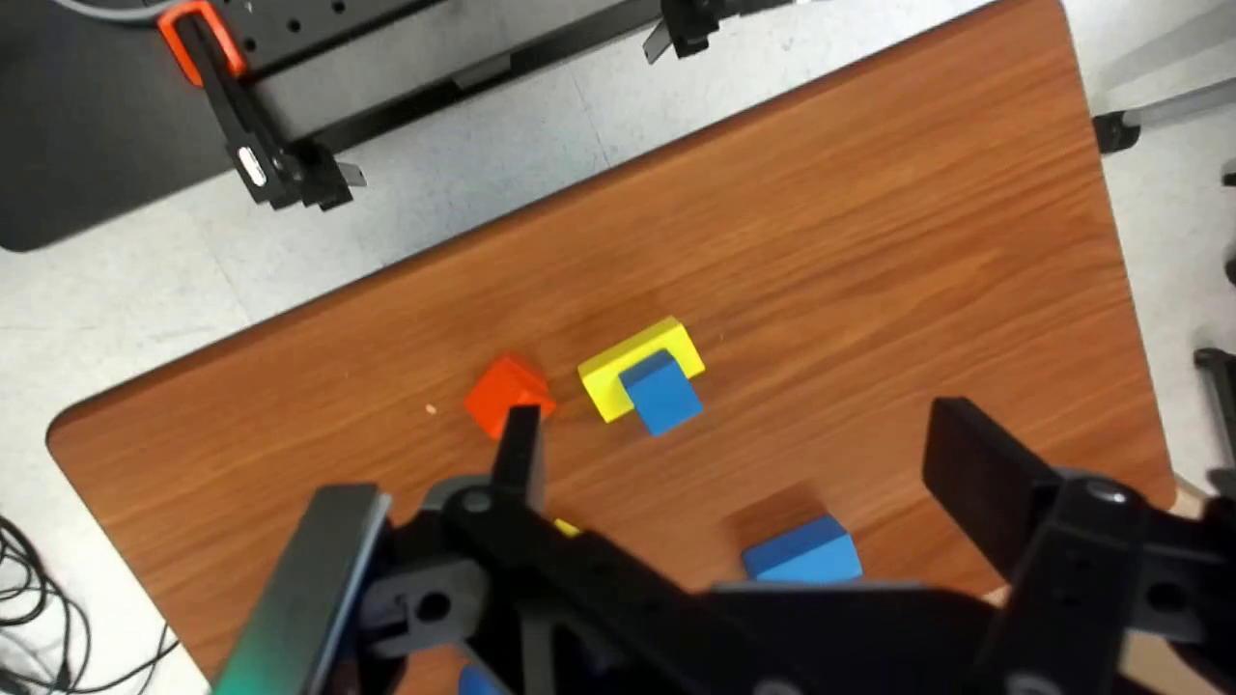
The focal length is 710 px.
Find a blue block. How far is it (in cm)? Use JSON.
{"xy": [659, 389], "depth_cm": 34.6}
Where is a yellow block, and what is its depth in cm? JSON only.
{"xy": [662, 336], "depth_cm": 37.5}
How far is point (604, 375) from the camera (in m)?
0.378
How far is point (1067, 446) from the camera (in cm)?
45.3
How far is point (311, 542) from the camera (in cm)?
10.2
